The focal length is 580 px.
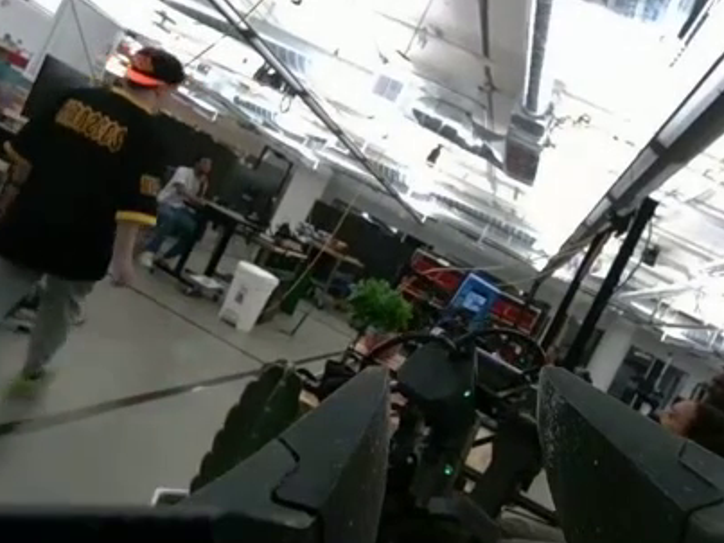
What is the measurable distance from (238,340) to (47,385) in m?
2.255

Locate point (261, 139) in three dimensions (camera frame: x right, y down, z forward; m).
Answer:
(-1.000, -1.331, 6.055)

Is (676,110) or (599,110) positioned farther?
(599,110)

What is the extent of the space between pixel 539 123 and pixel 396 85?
171.1 centimetres

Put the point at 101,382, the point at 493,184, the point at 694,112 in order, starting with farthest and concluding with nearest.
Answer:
the point at 493,184, the point at 101,382, the point at 694,112

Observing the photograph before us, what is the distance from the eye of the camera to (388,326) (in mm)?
2038

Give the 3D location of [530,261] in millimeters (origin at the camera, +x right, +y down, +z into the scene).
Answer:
(1600, -94, 5386)

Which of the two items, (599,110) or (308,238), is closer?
(599,110)

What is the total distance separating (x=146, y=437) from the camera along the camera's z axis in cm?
310.3

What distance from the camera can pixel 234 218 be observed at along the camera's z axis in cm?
605.8

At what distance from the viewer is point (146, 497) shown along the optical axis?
8.542 ft

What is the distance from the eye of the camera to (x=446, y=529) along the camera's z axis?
460 mm

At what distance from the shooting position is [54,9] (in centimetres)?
454.5

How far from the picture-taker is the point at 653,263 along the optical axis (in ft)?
16.939

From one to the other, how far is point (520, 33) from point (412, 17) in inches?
39.26

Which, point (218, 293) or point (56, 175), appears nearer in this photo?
point (56, 175)

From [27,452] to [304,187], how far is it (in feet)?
12.738

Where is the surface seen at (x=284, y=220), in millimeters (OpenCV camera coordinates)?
(-765, -514, 6016)

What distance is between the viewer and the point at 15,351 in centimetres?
340.1

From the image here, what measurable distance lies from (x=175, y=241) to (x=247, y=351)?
160.5 cm

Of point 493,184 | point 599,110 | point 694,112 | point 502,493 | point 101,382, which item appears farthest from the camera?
point 493,184

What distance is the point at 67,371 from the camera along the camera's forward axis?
342.8cm

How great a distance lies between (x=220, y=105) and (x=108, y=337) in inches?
114.23
